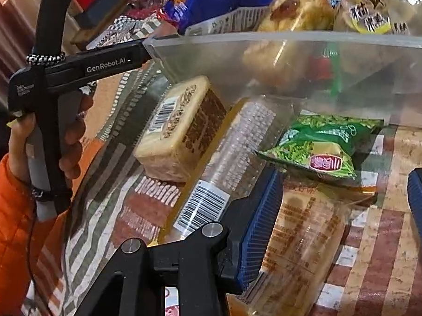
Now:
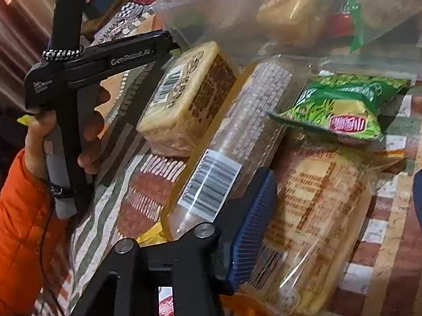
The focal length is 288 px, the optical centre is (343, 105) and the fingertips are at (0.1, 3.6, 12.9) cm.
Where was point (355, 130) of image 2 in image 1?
[332, 169]
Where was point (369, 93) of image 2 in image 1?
[345, 135]
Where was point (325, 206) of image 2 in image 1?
[305, 236]
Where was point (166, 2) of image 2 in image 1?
[159, 39]
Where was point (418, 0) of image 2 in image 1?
[392, 52]
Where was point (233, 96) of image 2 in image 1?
[222, 132]
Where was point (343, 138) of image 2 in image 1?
[321, 175]
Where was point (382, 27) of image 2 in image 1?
[359, 74]
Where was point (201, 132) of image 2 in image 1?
[194, 163]
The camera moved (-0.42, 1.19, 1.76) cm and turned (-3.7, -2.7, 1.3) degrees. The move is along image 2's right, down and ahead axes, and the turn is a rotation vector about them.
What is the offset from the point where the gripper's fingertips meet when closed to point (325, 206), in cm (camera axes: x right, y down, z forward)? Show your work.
Match in image 1: (305, 236)
Lens distortion: too large to triangulate
Estimated depth ~ 10.8 cm
Right of the camera ~ -0.7 cm
Down from the camera ~ 4.0 cm
From the fingertips = (right, down, depth) - fingertips = (-0.7, 4.0, 10.8) - (0.1, 3.6, 12.9) = (-0.8, 0.4, -2.1) cm
Would closing now pinch that exact spot? yes
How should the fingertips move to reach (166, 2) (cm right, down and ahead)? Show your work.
Match in image 1: (159, 39)
Lens distortion: too large to triangulate
Estimated depth ~ 17.9 cm
Right of the camera ~ -13.6 cm
Down from the camera ~ -7.9 cm
From the fingertips = (right, down, depth) - fingertips = (-13.6, -7.9, 17.9) - (0.1, 3.6, 12.9) = (-13.7, -11.5, 5.0) cm
Would closing now pinch that exact spot? no
